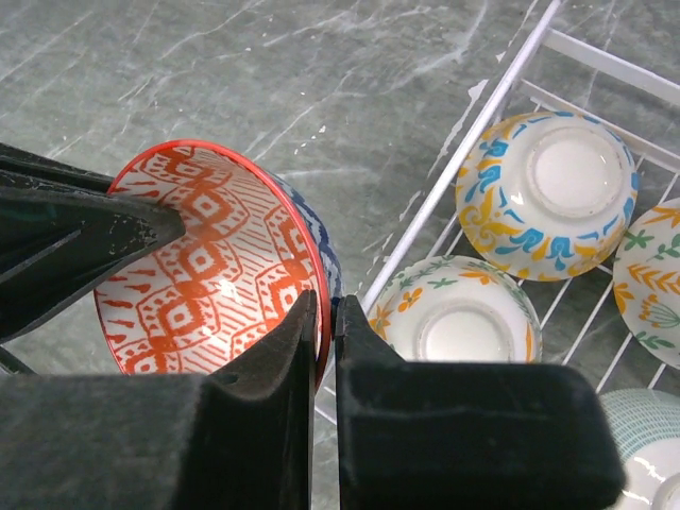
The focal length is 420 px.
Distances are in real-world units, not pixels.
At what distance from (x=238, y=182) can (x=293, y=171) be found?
0.657 feet

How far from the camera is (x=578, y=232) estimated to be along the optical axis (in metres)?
0.245

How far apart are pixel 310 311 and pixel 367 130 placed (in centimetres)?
26.7

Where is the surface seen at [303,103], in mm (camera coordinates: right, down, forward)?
(-40, -133, 373)

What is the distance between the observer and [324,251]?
0.473 ft

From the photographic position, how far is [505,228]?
10.25 inches

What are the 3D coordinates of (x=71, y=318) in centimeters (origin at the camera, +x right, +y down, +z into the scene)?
(-25.0, 6.0, 37.4)

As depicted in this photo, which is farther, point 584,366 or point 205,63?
point 205,63

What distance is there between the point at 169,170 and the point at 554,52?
339 millimetres

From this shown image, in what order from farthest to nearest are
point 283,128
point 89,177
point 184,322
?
point 283,128, point 184,322, point 89,177

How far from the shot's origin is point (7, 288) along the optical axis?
5.96 inches

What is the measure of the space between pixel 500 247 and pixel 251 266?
16.5 centimetres

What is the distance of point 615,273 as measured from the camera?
0.913 feet

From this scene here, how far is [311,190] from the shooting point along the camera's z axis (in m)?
0.362

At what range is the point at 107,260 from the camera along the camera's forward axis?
0.171 m

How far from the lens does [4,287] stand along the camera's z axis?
0.150 metres

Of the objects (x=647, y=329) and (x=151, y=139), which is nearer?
(x=647, y=329)
